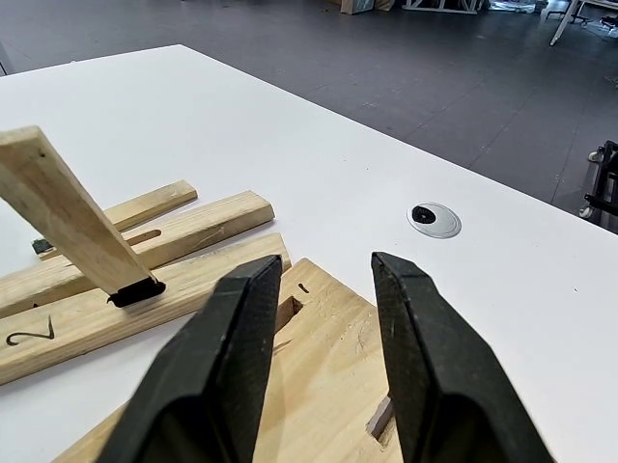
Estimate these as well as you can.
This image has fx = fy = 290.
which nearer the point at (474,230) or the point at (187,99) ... point at (474,230)
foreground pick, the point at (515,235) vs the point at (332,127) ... point at (515,235)
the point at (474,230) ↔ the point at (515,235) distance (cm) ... 4.3
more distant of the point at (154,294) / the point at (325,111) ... point at (325,111)
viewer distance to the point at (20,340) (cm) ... 18.2
